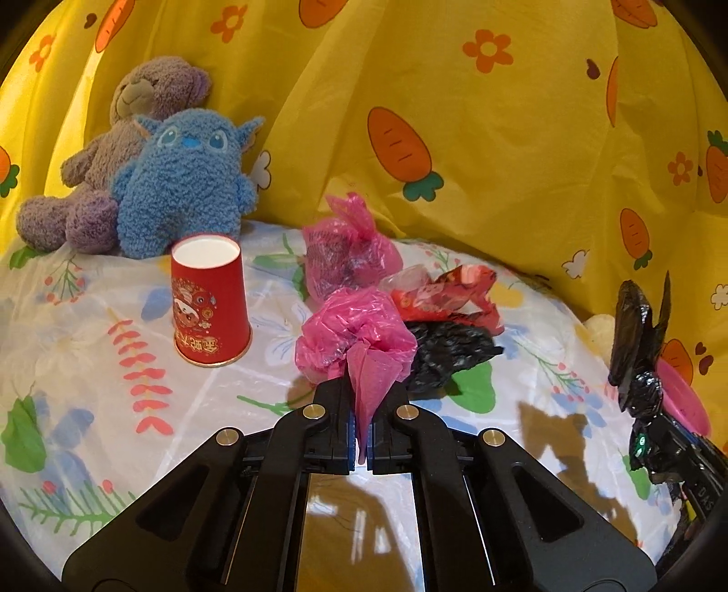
Tell me the distance between point column 571, row 376 and point column 303, row 419. Answer in a sentence. -> The real-world distance between point column 571, row 376 and point column 303, row 419 is approximately 367 millimeters.
How much is the distance from point column 242, row 308 to point column 388, row 336? Answer in a sentence. -> Between point column 242, row 308 and point column 388, row 336, the distance is 128 millimeters.
Tell me whether point column 395, row 67 is closer to the camera than point column 388, row 336. Yes or no? -> No
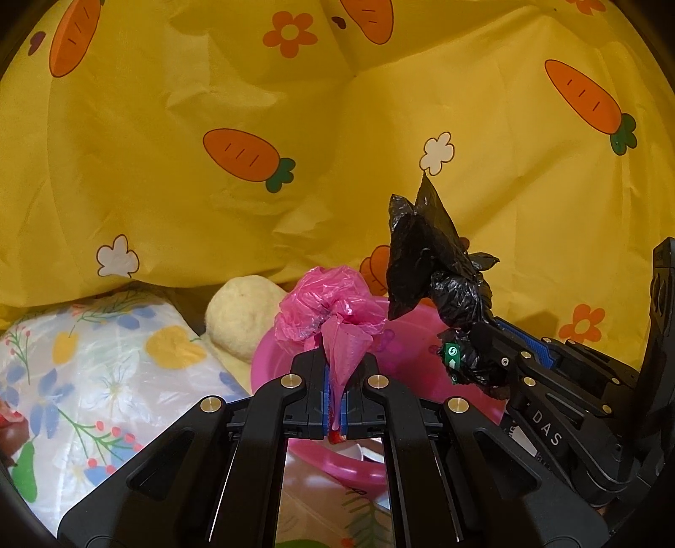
Tell me the distance between point column 256, row 72 and point column 453, row 299. Answer in a sentence. -> The real-world distance between point column 256, row 72 and point column 453, row 299 is approximately 406 millimeters.
How much is the distance from point column 315, row 124 to point column 320, row 310? Answer in a sentence. -> Between point column 315, row 124 and point column 320, row 310, the distance is 386 millimeters.
Tell me whether point column 466, row 379 is closer to the camera than point column 134, row 335. Yes or no? -> Yes
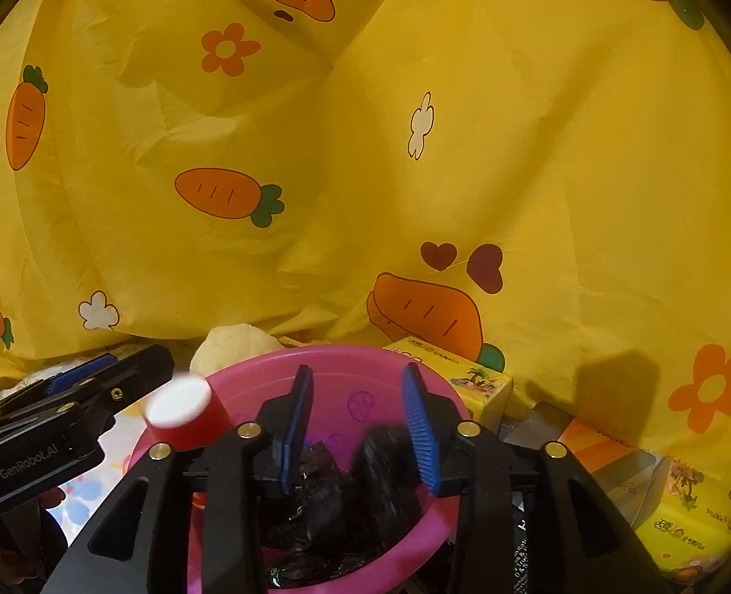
Tell me the distance between point column 441, row 537 and point column 555, row 99. Answer in a sentence. -> The real-world distance between point column 441, row 537 and point column 555, row 99 is approximately 280 millimeters.
How much is the distance from point column 395, row 350 to point column 297, row 214? Answer in a sentence. -> Between point column 395, row 350 and point column 297, row 214, the distance is 255 millimeters.
Tell me whether point column 297, row 214 is closer to the camera than point column 441, row 537. Yes or no? -> No
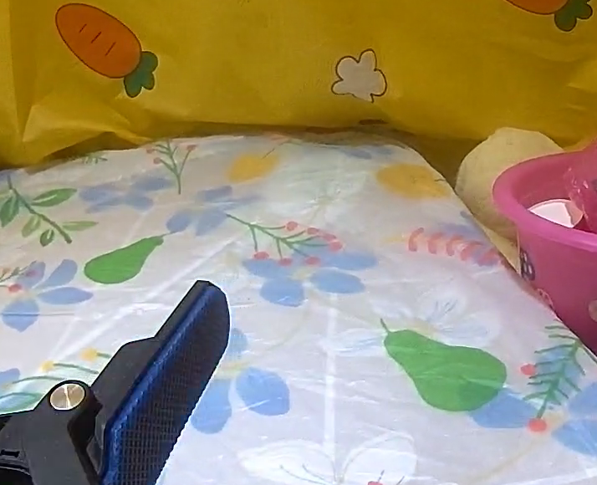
Tell me the distance between point column 416, row 425 and point column 575, row 22. Answer in a sentence. -> The real-world distance between point column 416, row 425 and point column 575, row 22 is approximately 557 millimeters.
How much is the distance from point column 505, row 387 to point column 200, row 425? Answer in a sentence. -> Between point column 505, row 387 and point column 200, row 425, the distance is 176 millimeters.
Tell me whether point column 200, row 425 is closer to the camera than point column 327, row 28. Yes or no? -> Yes
